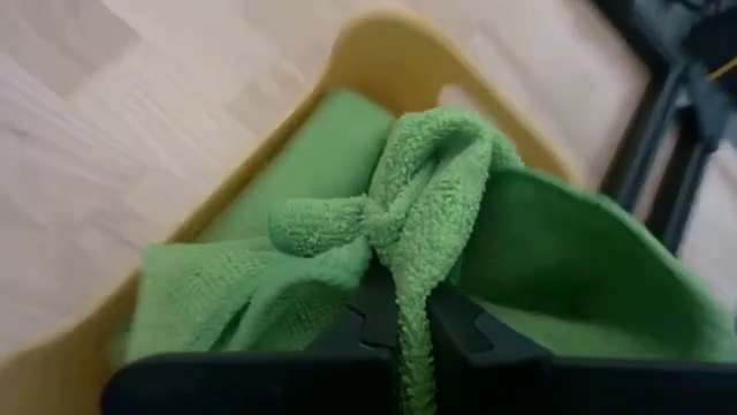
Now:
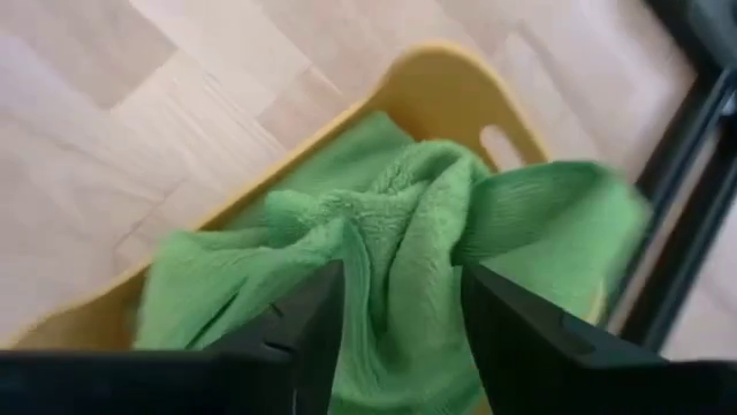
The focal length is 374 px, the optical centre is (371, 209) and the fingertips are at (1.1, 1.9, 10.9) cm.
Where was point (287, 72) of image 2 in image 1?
[255, 64]
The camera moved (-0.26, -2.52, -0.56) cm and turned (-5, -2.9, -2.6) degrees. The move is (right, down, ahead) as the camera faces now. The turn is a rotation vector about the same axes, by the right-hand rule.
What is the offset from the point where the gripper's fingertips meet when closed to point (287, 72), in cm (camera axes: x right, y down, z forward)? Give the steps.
Match in image 1: (255, 64)
Lens distortion: small
With the camera's turn undone = (255, 64) rotated by (5, 2.9, 2.6) degrees = (279, 23)
Disparity in y = 23 - 72 = -49 px
Pixels from centre = 23 - 209 = -186 px
Depth = (focal length × move down - pixels from centre × move ahead) / disparity = (374 × (-2.52) - (-186) × (-0.56)) / (-49) = (-942.48 - 104.16) / (-49) = -1046.64 / (-49) = 21.4 cm
Right of the camera = (x - centre x) × depth / focal length = (287 - 371) × 21.4 / 374 = -4.8 cm
Down from the camera = (y - centre y) × depth / focal length = (72 - 209) × 21.4 / 374 = -7.8 cm
Offset = (right, down, depth) - fingertips = (-4.8, -7.8, 21.4) - (1.1, 1.9, 10.9) = (-5.9, -9.7, 10.5) cm
Between the fingers? no
